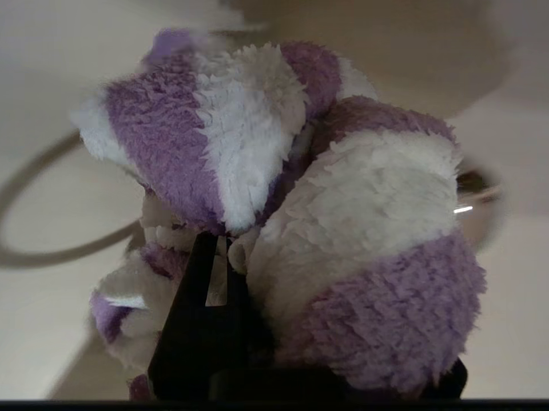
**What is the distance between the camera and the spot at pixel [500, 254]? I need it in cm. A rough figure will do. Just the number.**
27

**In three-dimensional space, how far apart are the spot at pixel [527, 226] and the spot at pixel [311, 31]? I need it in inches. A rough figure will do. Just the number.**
8

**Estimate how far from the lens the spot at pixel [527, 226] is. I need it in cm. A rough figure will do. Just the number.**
27

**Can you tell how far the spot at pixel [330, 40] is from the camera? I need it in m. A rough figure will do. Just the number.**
0.21

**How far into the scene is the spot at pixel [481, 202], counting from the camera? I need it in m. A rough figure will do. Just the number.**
0.26

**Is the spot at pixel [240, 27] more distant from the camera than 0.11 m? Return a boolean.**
True

